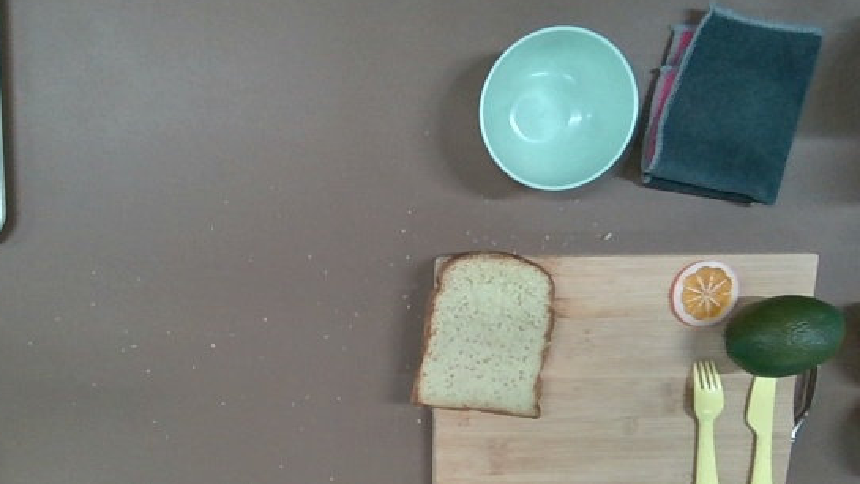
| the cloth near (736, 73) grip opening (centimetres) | 11.8 |
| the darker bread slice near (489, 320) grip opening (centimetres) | 10.6 |
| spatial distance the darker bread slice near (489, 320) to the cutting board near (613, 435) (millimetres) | 167 |
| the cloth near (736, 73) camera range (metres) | 0.487 |
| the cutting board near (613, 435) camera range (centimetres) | 55.9 |
